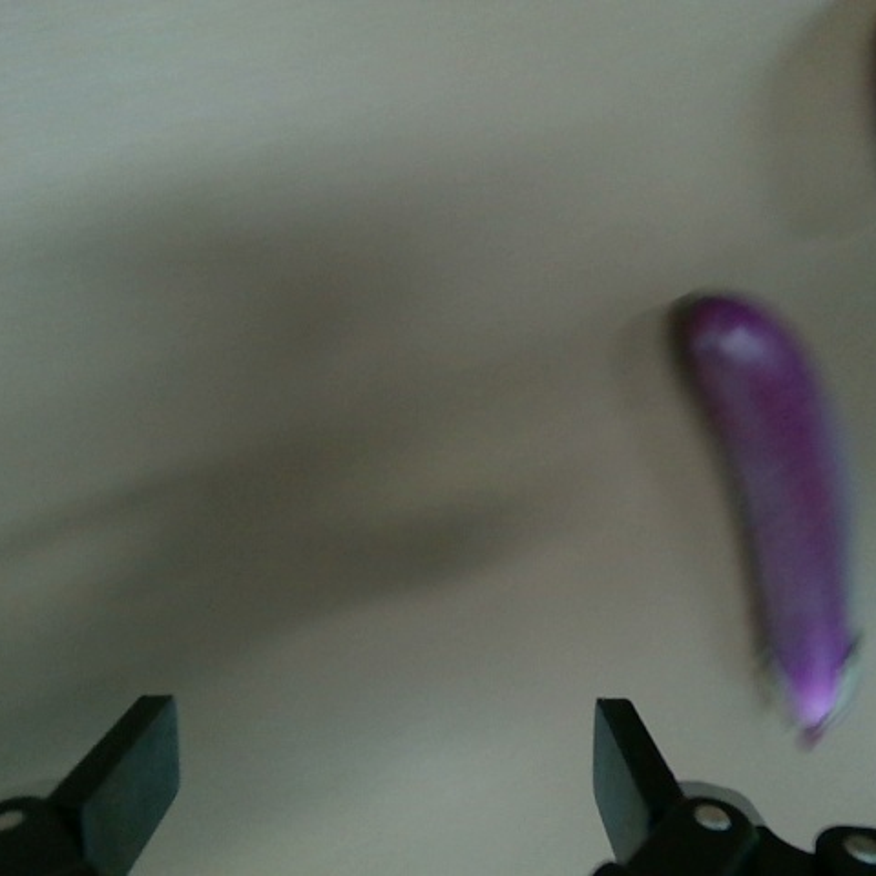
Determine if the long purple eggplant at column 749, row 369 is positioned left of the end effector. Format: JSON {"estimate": false}
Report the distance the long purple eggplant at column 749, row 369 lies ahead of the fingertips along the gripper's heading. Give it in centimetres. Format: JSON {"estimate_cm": 8.1}
